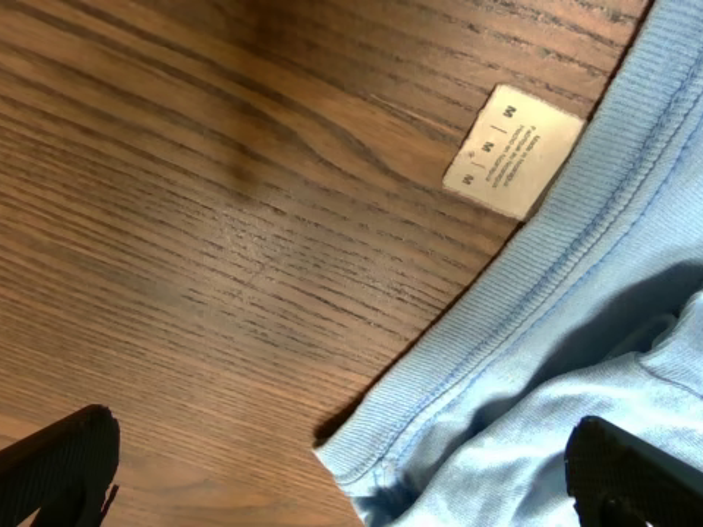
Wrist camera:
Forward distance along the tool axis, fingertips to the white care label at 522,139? 3.9 cm.
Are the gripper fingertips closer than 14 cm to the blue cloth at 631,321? Yep.
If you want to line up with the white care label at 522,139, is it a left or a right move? Right.
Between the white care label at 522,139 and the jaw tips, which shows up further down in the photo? The jaw tips.
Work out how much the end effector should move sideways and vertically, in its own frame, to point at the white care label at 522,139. Right 4.1 cm and up 5.0 cm.
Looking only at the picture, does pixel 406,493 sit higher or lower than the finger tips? Lower.
